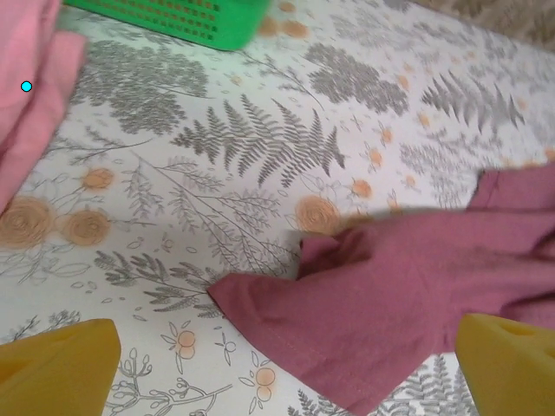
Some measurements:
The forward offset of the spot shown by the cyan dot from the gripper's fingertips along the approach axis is 7.2 in.
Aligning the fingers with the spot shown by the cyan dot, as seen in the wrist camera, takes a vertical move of 1.8 in up.
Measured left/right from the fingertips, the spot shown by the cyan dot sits 7.2 in to the left.
